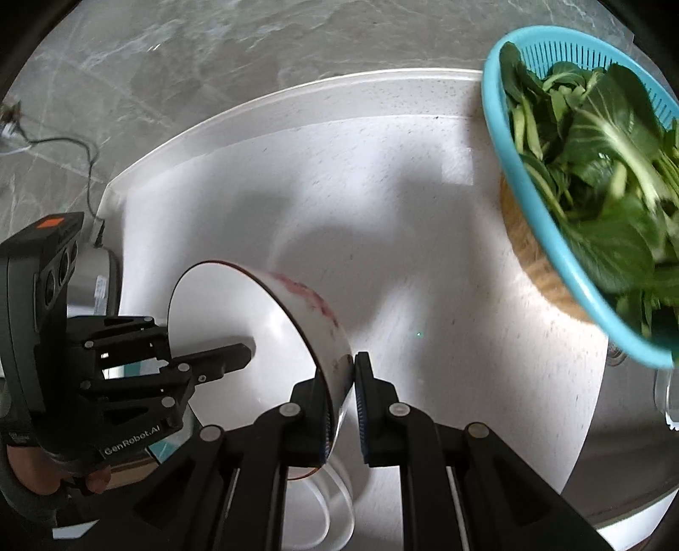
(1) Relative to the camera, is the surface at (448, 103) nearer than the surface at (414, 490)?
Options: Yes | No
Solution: No
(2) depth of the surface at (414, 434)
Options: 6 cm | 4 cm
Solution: 6 cm
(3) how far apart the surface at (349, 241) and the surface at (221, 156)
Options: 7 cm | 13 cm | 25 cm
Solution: 25 cm
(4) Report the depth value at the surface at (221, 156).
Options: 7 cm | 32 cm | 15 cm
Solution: 32 cm
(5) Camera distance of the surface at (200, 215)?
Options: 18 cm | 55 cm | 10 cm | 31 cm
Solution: 31 cm
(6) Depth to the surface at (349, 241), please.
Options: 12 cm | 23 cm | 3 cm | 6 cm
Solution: 23 cm
